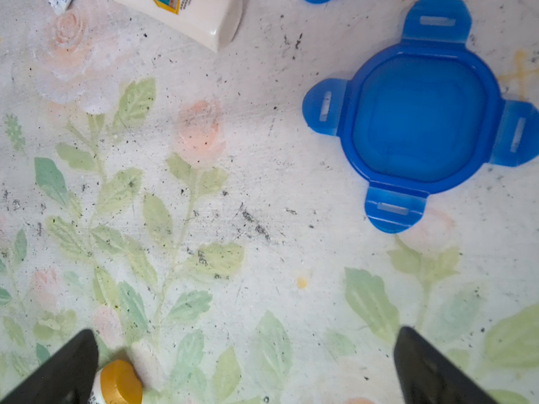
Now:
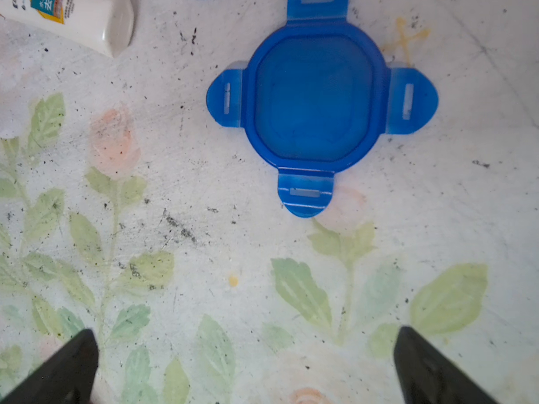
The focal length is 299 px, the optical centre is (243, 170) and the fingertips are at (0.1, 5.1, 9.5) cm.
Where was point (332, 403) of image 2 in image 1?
out of view
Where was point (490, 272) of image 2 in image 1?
out of view
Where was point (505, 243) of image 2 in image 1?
out of view
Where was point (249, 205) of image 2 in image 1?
[330, 212]
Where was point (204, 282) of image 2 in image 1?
[271, 279]
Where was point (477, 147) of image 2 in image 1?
out of view
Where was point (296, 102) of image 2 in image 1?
[398, 119]
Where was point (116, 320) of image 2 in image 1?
[175, 302]
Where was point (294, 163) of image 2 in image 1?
[387, 178]
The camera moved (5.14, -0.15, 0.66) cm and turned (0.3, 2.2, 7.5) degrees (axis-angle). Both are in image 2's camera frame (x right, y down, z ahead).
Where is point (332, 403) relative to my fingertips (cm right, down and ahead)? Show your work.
Match in image 1: out of view, so can't triangulate
Depth by eye ≈ 20.5 cm
Right of the camera ≈ 6.1 cm
Down from the camera ≈ 14.9 cm
Offset = (right, down, depth) − fingertips = (6.1, 14.9, 20.5) − (0.1, 5.1, 9.5) = (6.0, 9.8, 11.0) cm
Between the fingers? no
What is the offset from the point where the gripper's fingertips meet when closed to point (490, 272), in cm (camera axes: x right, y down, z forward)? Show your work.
Match in image 1: out of view, so can't triangulate
Depth by eye ≈ 17.0 cm
Right of the camera ≈ 14.1 cm
Down from the camera ≈ 5.4 cm
Offset = (right, down, depth) − fingertips = (14.1, 5.4, 17.0) − (0.1, 5.1, 9.5) = (14.0, 0.3, 7.5) cm
Between the fingers? no
